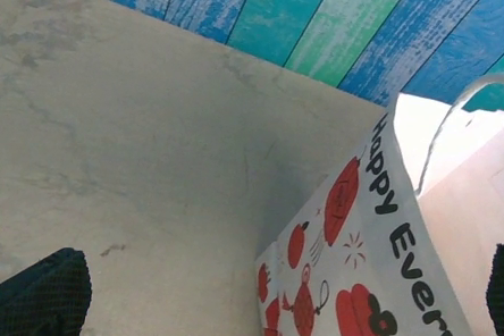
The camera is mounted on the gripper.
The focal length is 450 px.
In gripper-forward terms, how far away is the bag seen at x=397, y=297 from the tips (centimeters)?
8.5
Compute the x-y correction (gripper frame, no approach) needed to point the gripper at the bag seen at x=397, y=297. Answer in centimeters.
right 5.5 / down 10.7
